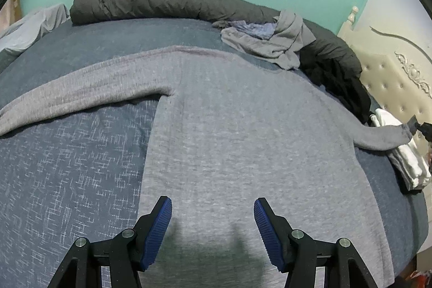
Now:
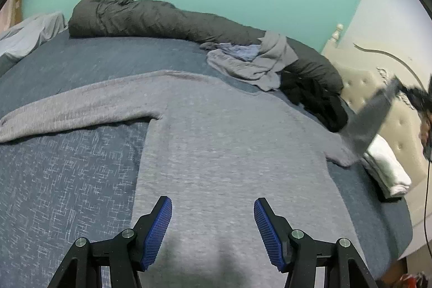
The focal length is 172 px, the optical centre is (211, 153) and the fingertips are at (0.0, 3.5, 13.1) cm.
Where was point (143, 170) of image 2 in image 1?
[151, 156]
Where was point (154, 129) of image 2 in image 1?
[165, 107]
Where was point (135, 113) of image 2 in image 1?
[141, 89]
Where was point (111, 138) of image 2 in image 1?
[114, 119]
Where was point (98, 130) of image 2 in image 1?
[99, 112]
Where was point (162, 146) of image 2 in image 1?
[175, 127]
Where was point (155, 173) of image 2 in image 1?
[166, 159]
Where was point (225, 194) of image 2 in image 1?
[252, 184]
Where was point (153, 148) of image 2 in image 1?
[164, 129]
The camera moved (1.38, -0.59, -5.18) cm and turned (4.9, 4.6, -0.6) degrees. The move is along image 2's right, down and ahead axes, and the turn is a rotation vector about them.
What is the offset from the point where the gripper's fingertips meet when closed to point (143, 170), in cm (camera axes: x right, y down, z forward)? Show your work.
Match in image 1: (151, 156)
Lens distortion: small
With the camera's turn undone = (151, 156) rotated by (-4.9, -4.6, 0.6) degrees = (135, 170)
Disparity in x = 135 - 143 = -8 px, too small to triangulate
Depth: about 24.7 cm
Right of the camera: about -10.5 cm
Down from the camera: about 2.5 cm
Offset = (right, down, depth) - fingertips = (-10.5, 2.5, 24.7) - (0.0, 3.5, 13.1) = (-10.5, -1.0, 11.6) cm
If I closed now, would that point be between the fingertips? no
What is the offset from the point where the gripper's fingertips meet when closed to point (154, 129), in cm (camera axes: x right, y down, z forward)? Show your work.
Match in image 1: (165, 107)
Lens distortion: small
With the camera's turn undone = (165, 107) rotated by (-4.9, -4.6, 0.6) degrees = (151, 121)
Disparity in y = 121 - 129 = -8 px, too small to triangulate
Depth: about 29.4 cm
Right of the camera: about -10.3 cm
Down from the camera: about -4.3 cm
Offset = (right, down, depth) - fingertips = (-10.3, -4.3, 29.4) - (0.0, 3.5, 13.1) = (-10.3, -7.8, 16.3) cm
If I closed now, would that point be between the fingertips? no
